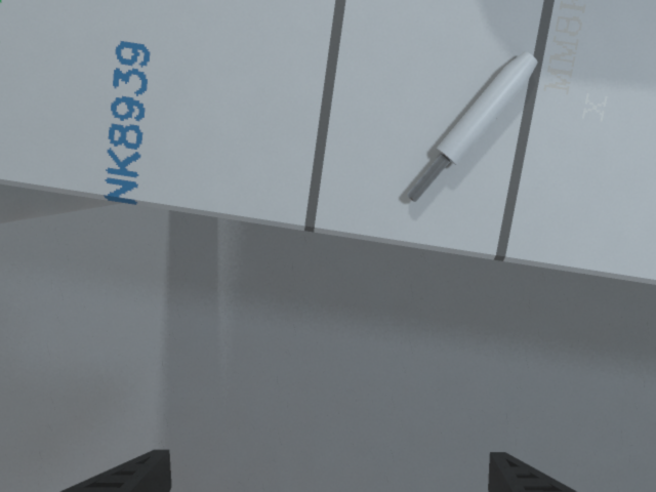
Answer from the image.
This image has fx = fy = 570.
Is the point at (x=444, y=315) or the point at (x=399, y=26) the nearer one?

That's the point at (x=399, y=26).

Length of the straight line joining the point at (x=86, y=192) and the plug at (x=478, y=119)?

Roughly 0.133 m.

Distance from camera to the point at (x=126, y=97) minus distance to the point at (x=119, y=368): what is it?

-0.986 m.

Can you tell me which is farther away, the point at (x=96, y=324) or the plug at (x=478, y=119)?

I think the point at (x=96, y=324).

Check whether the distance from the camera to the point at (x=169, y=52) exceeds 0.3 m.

No.

